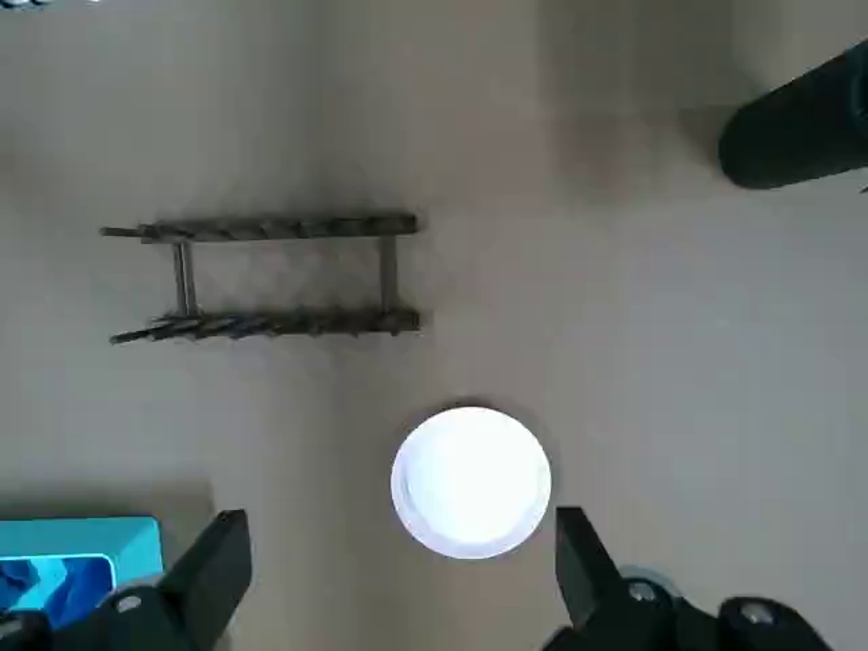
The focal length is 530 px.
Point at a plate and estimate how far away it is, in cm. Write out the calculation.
Position in the image: (471, 480)
Opposite edges: (391, 483), (551, 483)
Apparent size = 551 − 391 = 160 px
Physical size ≈ 18.8 cm
Distance from the camera = focal length × physical size / apparent size = 530 × 18.8 / 160 = 62.3 cm
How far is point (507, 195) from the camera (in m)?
0.58
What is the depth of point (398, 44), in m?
0.56
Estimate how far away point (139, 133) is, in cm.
58.4
